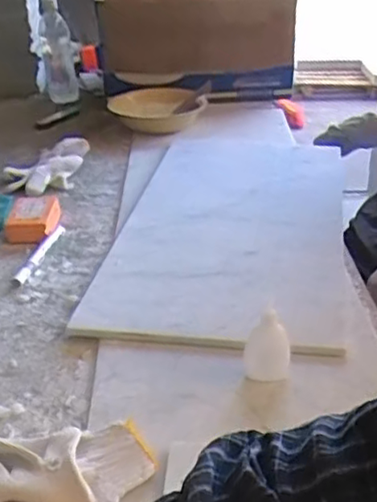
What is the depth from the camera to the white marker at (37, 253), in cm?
87.8
